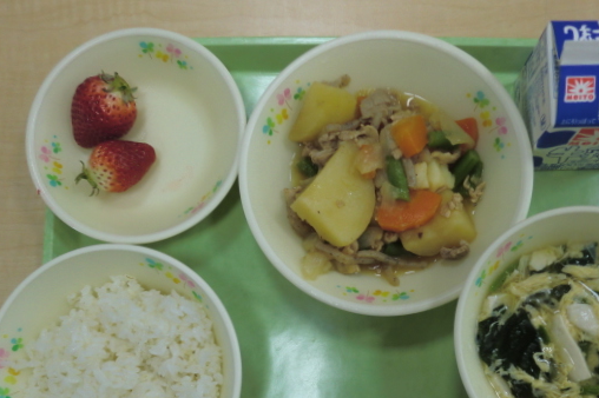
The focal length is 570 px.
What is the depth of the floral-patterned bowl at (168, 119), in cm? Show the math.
Opposite edges: (24, 136), (243, 136)
Physical size ≈ 13.4 cm
Size in pixels = 243 - 24 = 219 px
Depth = focal length × physical size / size in pixels = 570 × 13.4 / 219 = 34.9 cm
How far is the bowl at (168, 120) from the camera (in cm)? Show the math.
Opposite edges: (24, 133), (243, 133)
Physical size ≈ 13.4 cm
Size in pixels = 243 - 24 = 219 px
Depth = focal length × physical size / size in pixels = 570 × 13.4 / 219 = 34.9 cm
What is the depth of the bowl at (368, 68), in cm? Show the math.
Opposite edges: (238, 168), (534, 168)
Physical size ≈ 17.3 cm
Size in pixels = 534 - 238 = 296 px
Depth = focal length × physical size / size in pixels = 570 × 17.3 / 296 = 33.3 cm
